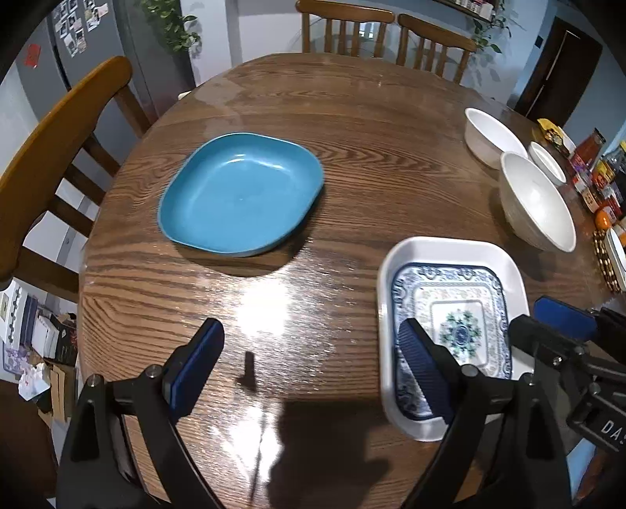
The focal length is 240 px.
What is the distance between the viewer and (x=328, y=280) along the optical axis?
7.01 inches

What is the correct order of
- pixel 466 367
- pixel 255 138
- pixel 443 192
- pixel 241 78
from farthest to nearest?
pixel 241 78, pixel 443 192, pixel 255 138, pixel 466 367

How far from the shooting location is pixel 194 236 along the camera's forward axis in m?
0.182

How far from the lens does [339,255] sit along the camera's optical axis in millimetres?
188

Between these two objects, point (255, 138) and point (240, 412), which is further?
point (255, 138)

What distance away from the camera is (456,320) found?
0.159m

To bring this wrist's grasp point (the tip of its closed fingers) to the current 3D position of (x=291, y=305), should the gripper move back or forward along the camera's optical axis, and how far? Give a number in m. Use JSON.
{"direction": "forward", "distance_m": 0.038}

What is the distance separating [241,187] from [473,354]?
0.246m

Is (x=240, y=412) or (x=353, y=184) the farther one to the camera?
(x=353, y=184)

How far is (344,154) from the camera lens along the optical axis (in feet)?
0.798

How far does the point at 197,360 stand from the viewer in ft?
0.270

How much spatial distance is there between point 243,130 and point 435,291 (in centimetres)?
27.2

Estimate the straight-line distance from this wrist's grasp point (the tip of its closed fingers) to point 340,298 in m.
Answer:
0.046

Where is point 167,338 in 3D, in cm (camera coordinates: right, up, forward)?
(-11.1, -6.3, 14.8)

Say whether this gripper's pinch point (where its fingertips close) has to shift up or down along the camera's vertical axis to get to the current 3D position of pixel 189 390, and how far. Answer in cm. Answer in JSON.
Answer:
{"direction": "down", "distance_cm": 1.7}

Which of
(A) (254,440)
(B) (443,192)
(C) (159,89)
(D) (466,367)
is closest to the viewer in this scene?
(D) (466,367)

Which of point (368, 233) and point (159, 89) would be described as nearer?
point (368, 233)

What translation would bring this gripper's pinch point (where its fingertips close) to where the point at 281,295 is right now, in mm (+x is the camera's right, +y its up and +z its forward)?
(-24, 6, 40)

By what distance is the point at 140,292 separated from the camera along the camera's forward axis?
0.162 m

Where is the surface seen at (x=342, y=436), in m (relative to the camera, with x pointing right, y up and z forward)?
(0.019, -0.122, 0.127)

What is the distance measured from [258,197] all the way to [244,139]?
0.066m

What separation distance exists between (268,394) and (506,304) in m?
0.214

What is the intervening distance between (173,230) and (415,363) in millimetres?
194

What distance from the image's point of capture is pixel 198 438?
0.117m

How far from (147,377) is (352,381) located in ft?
0.414

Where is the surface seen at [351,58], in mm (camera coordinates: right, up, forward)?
(86, 462, 418)

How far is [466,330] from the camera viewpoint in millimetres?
156
